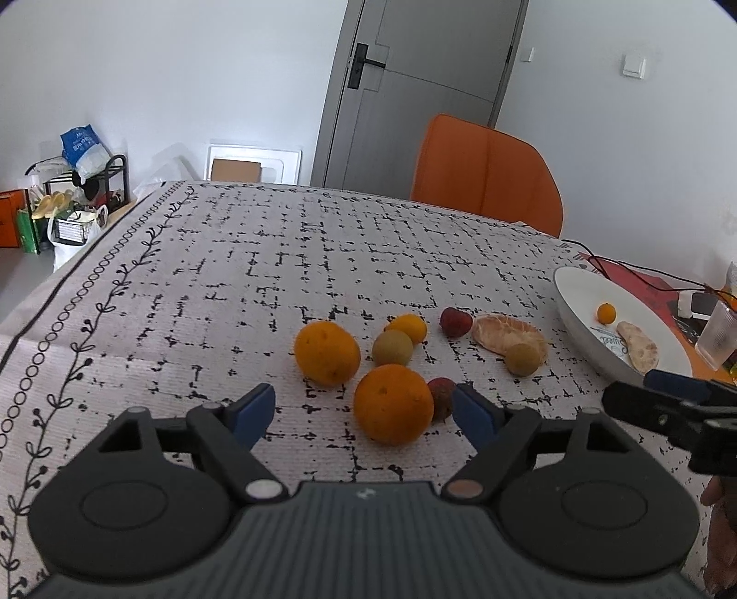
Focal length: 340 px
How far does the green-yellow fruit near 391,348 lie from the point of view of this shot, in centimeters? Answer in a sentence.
Measured from the camera, the green-yellow fruit near 391,348 is 21.5 cm away.
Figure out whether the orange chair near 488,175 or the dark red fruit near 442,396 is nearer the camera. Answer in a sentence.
Comparing the dark red fruit near 442,396 with the orange chair near 488,175, the nearer to the camera is the dark red fruit.
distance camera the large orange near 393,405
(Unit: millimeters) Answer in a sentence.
From the lens, the large orange near 393,405 is about 165 mm away.
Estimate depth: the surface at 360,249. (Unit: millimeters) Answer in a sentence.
The surface at 360,249 sits 348 mm from the camera.
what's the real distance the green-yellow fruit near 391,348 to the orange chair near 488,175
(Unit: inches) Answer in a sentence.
The distance from the green-yellow fruit near 391,348 to the orange chair near 488,175 is 30.1 in.
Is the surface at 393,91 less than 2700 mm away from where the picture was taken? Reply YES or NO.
YES
